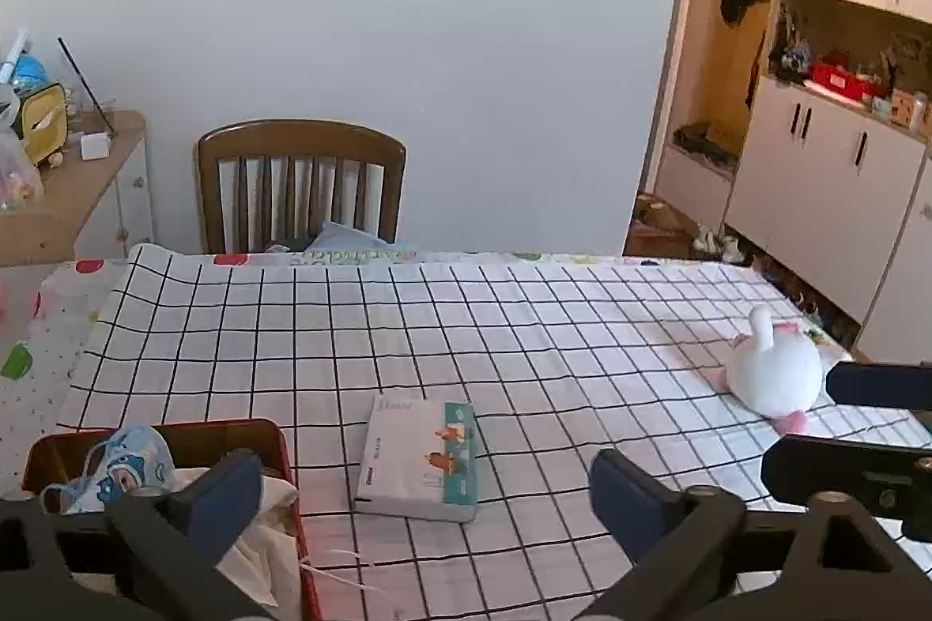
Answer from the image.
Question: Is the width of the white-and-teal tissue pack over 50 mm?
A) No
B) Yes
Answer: B) Yes

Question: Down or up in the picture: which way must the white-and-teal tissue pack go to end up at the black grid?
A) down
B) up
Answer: B) up

